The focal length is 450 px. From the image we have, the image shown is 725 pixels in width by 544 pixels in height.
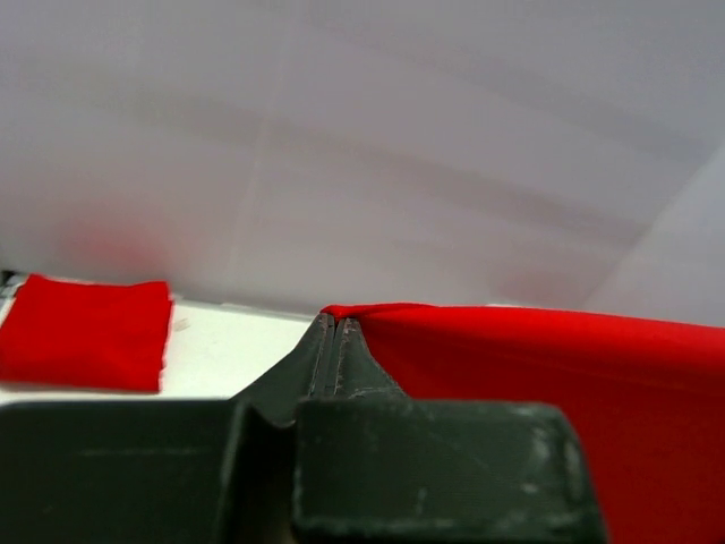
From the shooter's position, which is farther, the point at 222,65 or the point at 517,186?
the point at 517,186

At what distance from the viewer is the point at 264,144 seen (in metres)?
0.69

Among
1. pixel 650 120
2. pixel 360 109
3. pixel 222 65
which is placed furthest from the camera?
pixel 650 120

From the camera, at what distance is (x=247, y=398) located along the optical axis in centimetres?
8.1

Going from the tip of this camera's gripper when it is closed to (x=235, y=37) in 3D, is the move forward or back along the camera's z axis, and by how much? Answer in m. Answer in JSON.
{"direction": "forward", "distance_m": 0.442}

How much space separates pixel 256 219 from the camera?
77.5 cm

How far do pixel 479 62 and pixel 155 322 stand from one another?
2.116 feet

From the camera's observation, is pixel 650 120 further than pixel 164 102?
Yes

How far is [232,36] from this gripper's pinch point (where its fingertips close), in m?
0.58

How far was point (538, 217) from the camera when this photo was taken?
2.873ft

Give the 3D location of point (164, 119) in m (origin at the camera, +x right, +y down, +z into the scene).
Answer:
(-0.276, -0.228, 0.644)

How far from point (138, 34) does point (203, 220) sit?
28.9 centimetres

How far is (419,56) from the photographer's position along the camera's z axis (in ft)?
2.12

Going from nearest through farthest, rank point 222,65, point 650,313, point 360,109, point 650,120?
1. point 222,65
2. point 360,109
3. point 650,120
4. point 650,313

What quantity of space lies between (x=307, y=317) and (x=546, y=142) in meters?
0.56

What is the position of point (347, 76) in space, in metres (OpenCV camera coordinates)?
(-0.010, -0.292, 0.648)

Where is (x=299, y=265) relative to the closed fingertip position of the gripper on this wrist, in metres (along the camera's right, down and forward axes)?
(-0.099, -0.037, 0.706)

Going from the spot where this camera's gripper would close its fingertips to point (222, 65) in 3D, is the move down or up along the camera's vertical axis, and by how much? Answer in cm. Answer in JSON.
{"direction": "up", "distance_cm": 30.9}

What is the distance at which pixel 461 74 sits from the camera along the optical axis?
2.208ft

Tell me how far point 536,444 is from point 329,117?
0.70m

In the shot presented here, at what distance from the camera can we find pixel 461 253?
901 millimetres

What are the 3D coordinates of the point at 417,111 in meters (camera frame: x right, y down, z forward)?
(0.100, -0.259, 0.699)

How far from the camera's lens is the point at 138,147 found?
0.66 metres

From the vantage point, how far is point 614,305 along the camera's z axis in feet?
3.27

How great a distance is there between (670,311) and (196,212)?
92.5 cm

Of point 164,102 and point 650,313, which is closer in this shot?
point 164,102

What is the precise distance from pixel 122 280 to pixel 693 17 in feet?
3.39
